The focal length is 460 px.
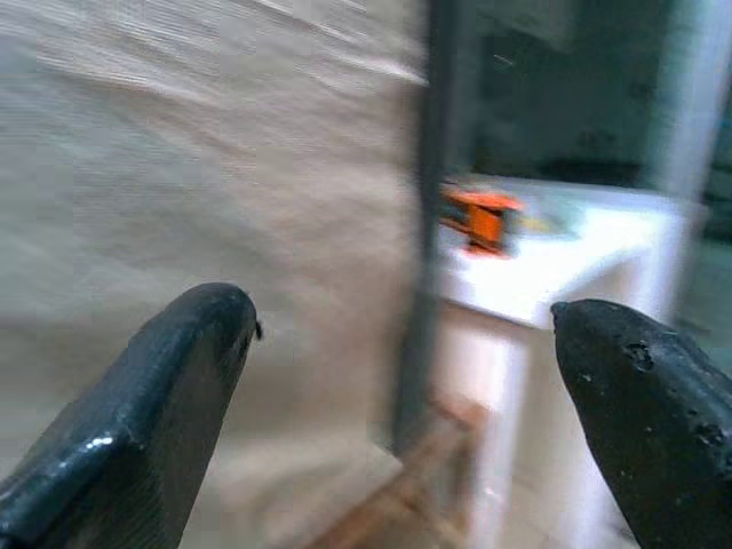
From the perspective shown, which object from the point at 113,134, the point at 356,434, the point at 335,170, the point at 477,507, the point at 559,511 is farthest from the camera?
the point at 559,511

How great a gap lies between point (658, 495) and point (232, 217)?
0.23m

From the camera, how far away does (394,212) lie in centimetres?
35.6

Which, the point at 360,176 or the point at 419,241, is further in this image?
the point at 419,241

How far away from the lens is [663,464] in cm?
6.7

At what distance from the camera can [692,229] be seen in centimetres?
87.1

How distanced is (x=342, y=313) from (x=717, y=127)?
2.930 feet

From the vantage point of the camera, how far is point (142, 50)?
0.679ft

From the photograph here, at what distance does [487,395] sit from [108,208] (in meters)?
0.49

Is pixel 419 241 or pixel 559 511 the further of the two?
pixel 559 511

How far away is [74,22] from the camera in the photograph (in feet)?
0.62

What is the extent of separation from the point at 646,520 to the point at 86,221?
222 mm

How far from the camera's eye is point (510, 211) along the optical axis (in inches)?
25.85

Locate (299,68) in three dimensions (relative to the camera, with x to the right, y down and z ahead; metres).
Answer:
(-0.039, -0.117, 0.270)

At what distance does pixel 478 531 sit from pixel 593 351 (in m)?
0.63

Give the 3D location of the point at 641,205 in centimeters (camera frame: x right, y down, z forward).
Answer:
(51.8, -11.8, 86.6)

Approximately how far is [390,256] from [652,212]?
2.349 feet

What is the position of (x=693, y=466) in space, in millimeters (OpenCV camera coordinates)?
(44, 26, 61)

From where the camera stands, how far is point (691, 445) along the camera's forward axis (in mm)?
61

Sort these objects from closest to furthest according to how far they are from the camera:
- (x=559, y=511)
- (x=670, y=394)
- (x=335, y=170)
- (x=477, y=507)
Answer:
1. (x=670, y=394)
2. (x=335, y=170)
3. (x=477, y=507)
4. (x=559, y=511)

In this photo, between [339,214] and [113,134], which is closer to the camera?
[113,134]

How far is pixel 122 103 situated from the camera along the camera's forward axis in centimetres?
20.6

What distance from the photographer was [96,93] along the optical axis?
0.650ft
